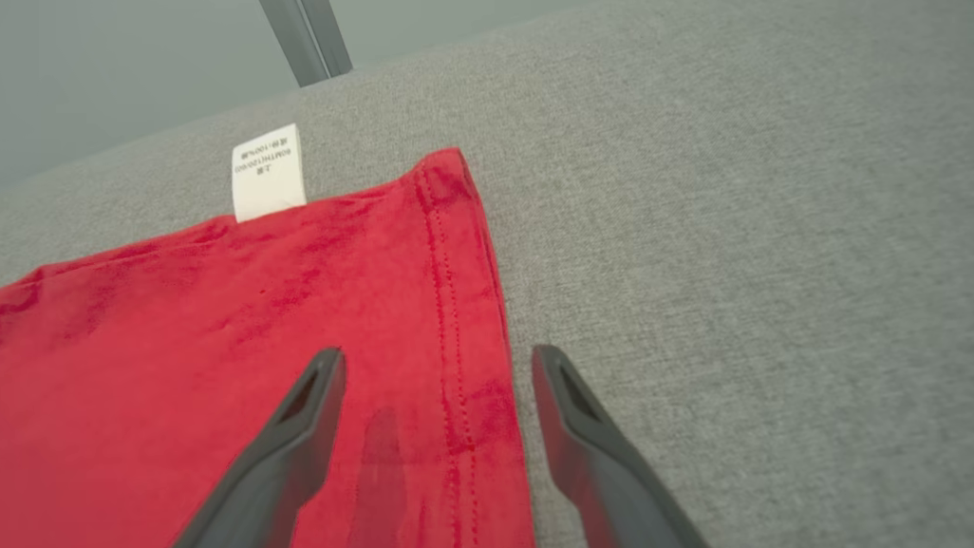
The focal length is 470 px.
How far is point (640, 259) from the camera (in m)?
0.14
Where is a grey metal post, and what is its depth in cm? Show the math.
Pixel: (302, 30)
Endpoints: (275, 37), (334, 15)
Apparent size = √((334 - 275)² + (37 - 15)²) = 63 px
Real size ≈ 6.7 cm
Depth = focal length · real size / apparent size = 470 · 6.7 / 63 = 50.0 cm
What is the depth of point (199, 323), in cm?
16.4
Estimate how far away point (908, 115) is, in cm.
15.1
